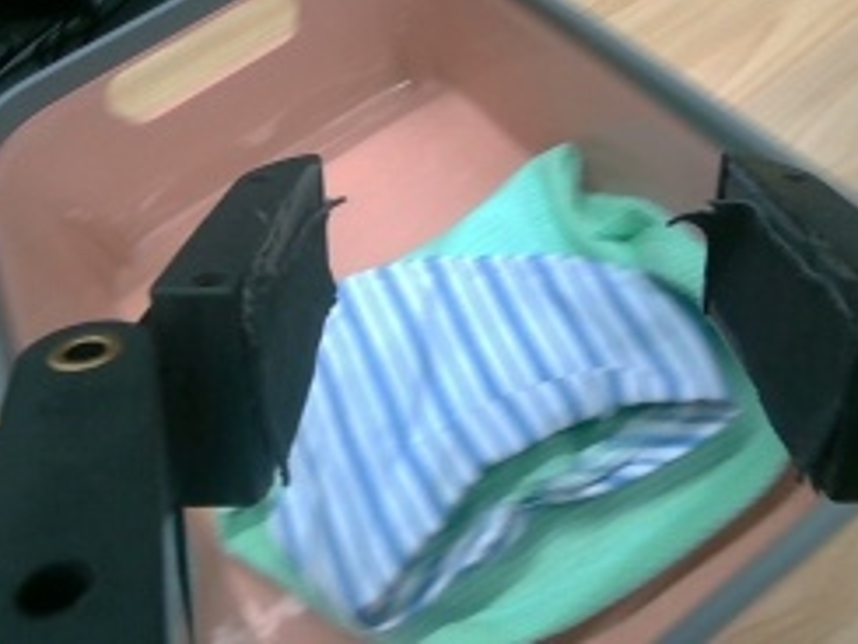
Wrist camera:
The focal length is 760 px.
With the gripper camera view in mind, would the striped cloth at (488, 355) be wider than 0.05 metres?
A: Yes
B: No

A

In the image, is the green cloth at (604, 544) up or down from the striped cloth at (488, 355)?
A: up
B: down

B

